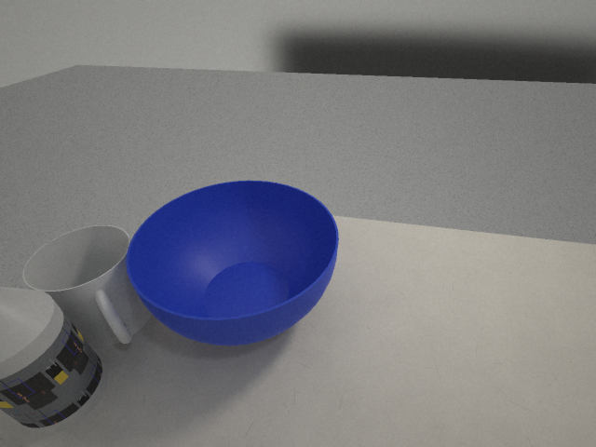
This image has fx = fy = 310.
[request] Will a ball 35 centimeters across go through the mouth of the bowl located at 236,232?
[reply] No.
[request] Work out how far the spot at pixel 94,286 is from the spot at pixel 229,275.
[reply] 15 centimeters.
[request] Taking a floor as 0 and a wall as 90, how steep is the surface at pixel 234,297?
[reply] 0 degrees.
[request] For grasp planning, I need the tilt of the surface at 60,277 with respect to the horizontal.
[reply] 90 degrees.
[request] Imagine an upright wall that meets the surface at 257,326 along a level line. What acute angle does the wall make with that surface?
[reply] 4 degrees.
